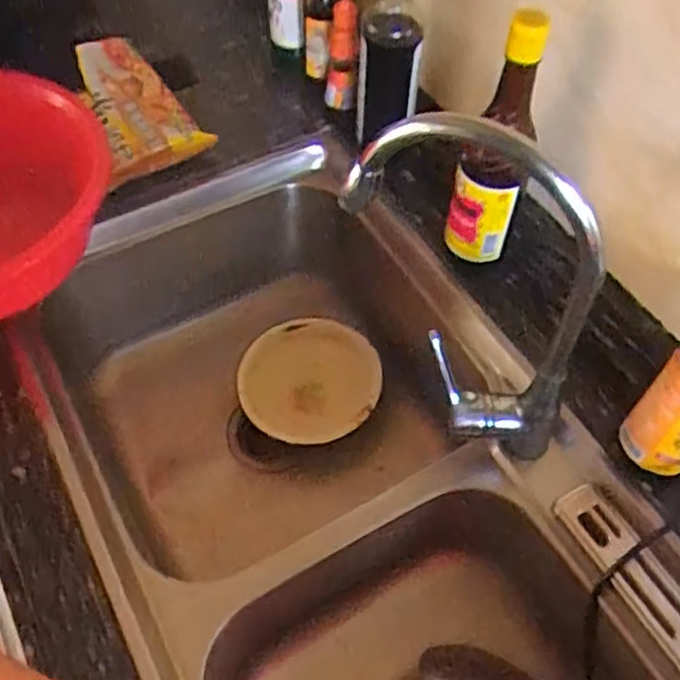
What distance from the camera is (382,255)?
35.74 inches

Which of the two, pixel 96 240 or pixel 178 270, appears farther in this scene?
pixel 178 270

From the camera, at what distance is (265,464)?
844 mm

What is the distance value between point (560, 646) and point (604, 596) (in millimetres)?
114

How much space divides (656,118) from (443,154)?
0.291m

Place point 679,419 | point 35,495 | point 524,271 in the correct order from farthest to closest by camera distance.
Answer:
point 524,271 > point 35,495 > point 679,419

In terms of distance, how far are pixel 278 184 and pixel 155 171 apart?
147mm

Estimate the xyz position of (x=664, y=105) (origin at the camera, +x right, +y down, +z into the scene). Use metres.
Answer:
(0.238, -0.172, 0.515)

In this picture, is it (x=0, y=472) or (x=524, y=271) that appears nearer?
(x=0, y=472)

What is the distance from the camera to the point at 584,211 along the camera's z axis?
17.65 inches

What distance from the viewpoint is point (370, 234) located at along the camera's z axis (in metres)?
0.904

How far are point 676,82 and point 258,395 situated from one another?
556 mm

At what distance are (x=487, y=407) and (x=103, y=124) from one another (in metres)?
0.508

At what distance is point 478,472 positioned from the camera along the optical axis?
2.136 feet

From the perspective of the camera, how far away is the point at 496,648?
0.667 meters

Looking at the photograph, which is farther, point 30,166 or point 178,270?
point 178,270

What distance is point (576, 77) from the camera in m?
0.608

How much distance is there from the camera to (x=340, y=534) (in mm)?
606

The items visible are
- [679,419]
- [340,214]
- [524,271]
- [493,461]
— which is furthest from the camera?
[340,214]

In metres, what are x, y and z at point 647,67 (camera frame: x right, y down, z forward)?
(0.228, -0.202, 0.522)

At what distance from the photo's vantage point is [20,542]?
0.560 m

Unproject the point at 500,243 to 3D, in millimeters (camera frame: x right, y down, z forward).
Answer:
(159, -95, 690)

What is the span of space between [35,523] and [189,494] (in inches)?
9.98
